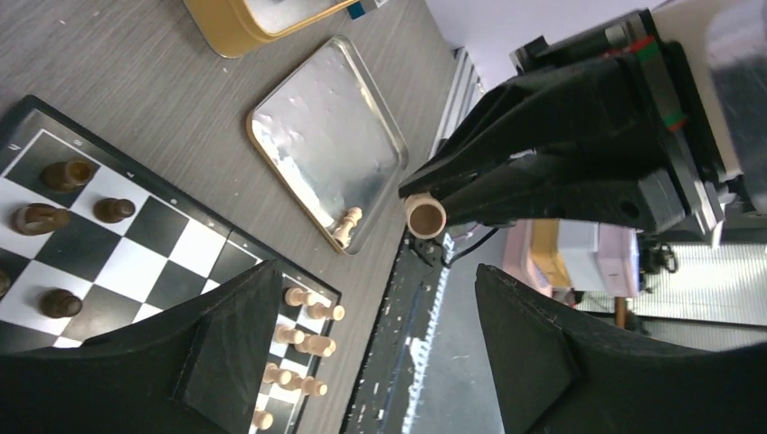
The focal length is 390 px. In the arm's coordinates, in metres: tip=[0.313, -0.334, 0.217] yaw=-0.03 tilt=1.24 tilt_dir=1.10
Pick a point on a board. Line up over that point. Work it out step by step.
Board: pixel (137, 264)
Spot straight below the gripper: (163, 271)
Gap right in the picture ≈ -0.017 m
Gap up in the picture ≈ 0.003 m
Picture right, in the arm's axes = (cos(yaw), sin(yaw)) = (cos(-0.03), sin(-0.03)) = (1.000, -0.030)
Picture up, in the arm's axes = (-sin(yaw), cos(yaw)) = (0.030, 1.000)
Move = gap right * picture right + gap up * picture up = -0.017 * (1.000, -0.030) + 0.003 * (0.030, 1.000) = (-0.017, 0.004) m
New position = tip + move = (0.313, -0.334) + (-0.017, 0.004) = (0.296, -0.330) m
Length of the move = sqrt((-0.017)^2 + 0.004^2) = 0.017 m
Lined up already (within 0.02 m)? 0.017 < 0.02, so yes
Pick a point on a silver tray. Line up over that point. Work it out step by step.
Silver tray: pixel (323, 131)
Spot straight below the gripper: (163, 271)
Gap right in the picture ≈ 0.153 m
Gap up in the picture ≈ 0.148 m
Picture right, in the arm's axes = (cos(yaw), sin(yaw)) = (cos(-0.03), sin(-0.03)) = (1.000, -0.030)
Picture up, in the arm's axes = (-sin(yaw), cos(yaw)) = (0.030, 1.000)
Move = gap right * picture right + gap up * picture up = 0.153 * (1.000, -0.030) + 0.148 * (0.030, 1.000) = (0.157, 0.143) m
New position = tip + move = (0.313, -0.334) + (0.157, 0.143) = (0.470, -0.191) m
Length of the move = sqrt(0.157^2 + 0.143^2) = 0.212 m
Lined up already (within 0.02 m)? 0.212 >= 0.02, so no
